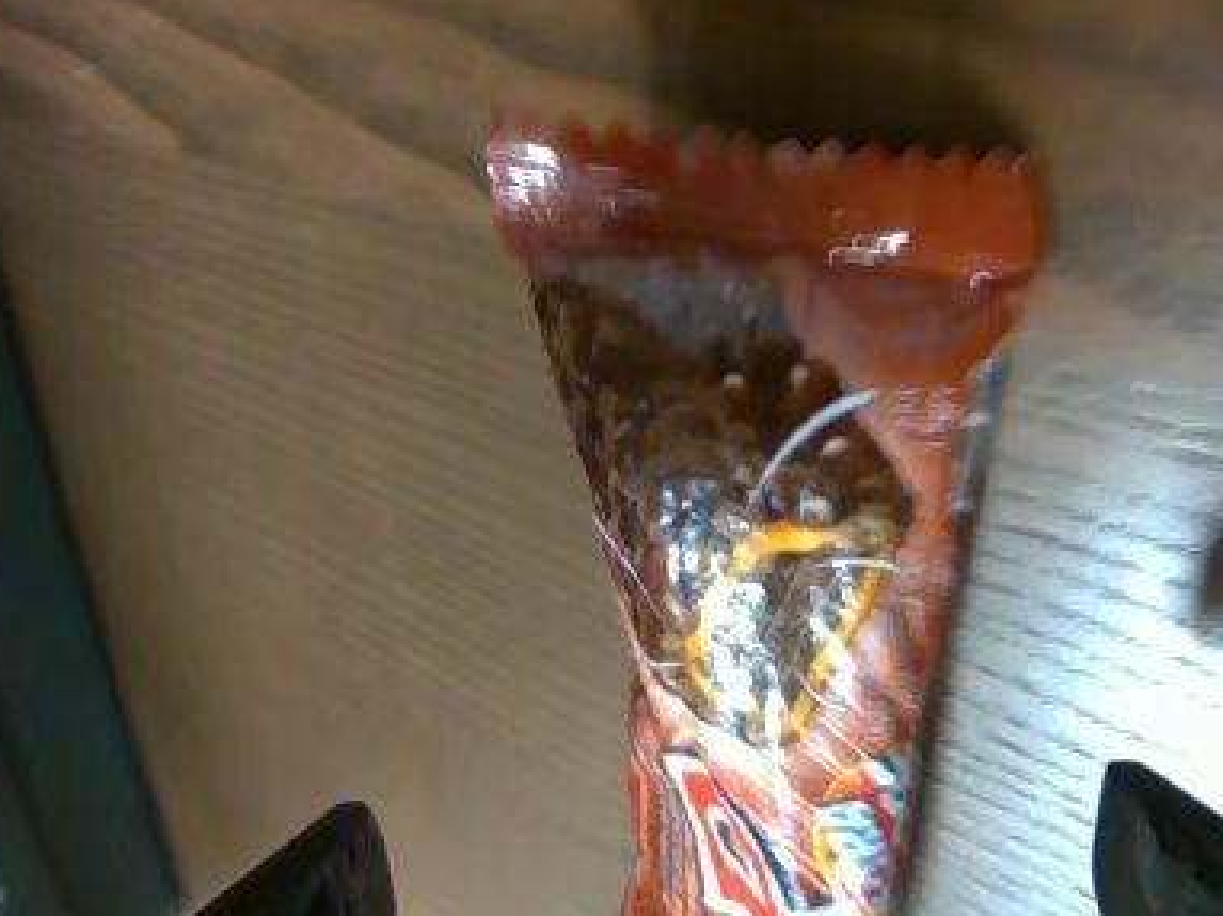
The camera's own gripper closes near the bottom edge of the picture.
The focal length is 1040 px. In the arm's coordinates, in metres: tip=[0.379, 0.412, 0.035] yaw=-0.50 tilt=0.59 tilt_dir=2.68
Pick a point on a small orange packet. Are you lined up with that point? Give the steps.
Small orange packet: pixel (779, 286)
Where the gripper would land: (819, 749)
Gap right in the picture ≈ -0.009 m
Gap up in the picture ≈ 0.048 m
Picture right, in the arm's axes = (cos(yaw), sin(yaw)) = (cos(-0.50), sin(-0.50)) = (0.878, -0.479)
Picture up, in the arm's axes = (-sin(yaw), cos(yaw)) = (0.479, 0.878)
Move = gap right · picture right + gap up · picture up = -0.009 · (0.878, -0.479) + 0.048 · (0.479, 0.878) = (0.015, 0.046) m
New position = tip + move = (0.379, 0.412) + (0.015, 0.046) = (0.394, 0.458) m
Length of the move = √(0.015² + 0.046²) = 0.048 m
Lined up (within 0.02 m)? 0.048 ≥ 0.02, so no
